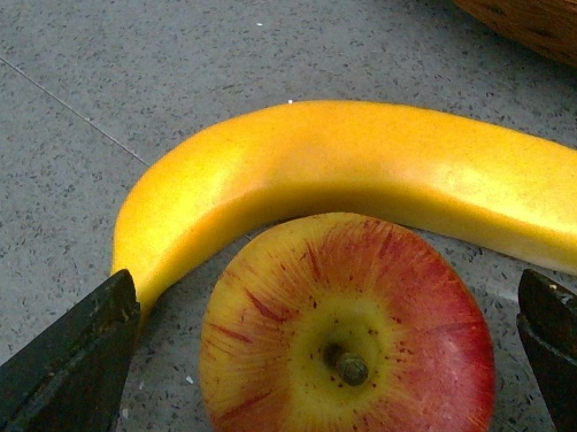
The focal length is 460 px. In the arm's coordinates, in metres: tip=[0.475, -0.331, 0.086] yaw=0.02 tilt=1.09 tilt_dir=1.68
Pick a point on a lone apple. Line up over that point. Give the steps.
Lone apple: at (346, 347)
Where the gripper would land: (317, 276)
Error right in the image ≈ 0.005 m
Error up in the image ≈ -0.014 m
Image right, in the arm's axes = (cos(yaw), sin(yaw)) = (cos(0.02), sin(0.02)) = (1.000, 0.020)
Image up, in the arm's axes = (-sin(yaw), cos(yaw)) = (-0.020, 1.000)
Move = error right · image right + error up · image up = 0.005 · (1.000, 0.020) + (-0.014) · (-0.020, 1.000) = (0.005, -0.014) m
Target = tip + move = (0.475, -0.331) + (0.005, -0.014) = (0.480, -0.345) m
Distance to move = √(0.005² + (-0.014)²) = 0.015 m
Lined up before the move (within 0.02 m)? 0.015 < 0.02, so yes
